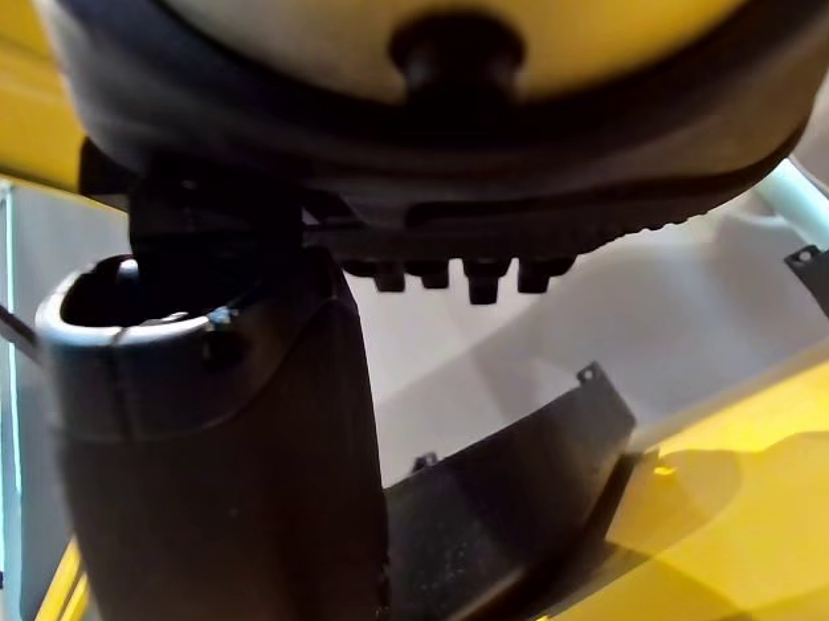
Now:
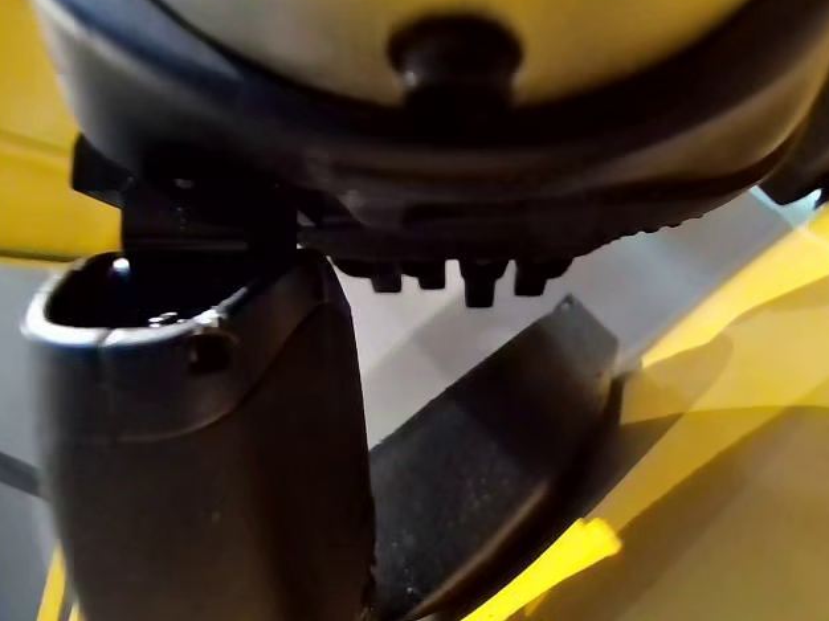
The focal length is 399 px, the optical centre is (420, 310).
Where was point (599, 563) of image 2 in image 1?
out of view
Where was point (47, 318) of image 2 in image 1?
on the gripper
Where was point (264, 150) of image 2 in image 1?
on the gripper
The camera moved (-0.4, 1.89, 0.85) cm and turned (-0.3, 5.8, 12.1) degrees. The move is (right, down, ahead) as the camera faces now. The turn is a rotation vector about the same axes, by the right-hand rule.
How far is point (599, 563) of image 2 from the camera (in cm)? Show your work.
Same point in image 1: out of view, so can't triangulate
Estimated depth ~ 8.0 cm
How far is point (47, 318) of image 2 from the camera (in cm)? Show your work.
Same point in image 1: it moves with the camera, so can't triangulate
Estimated depth ~ 4.9 cm
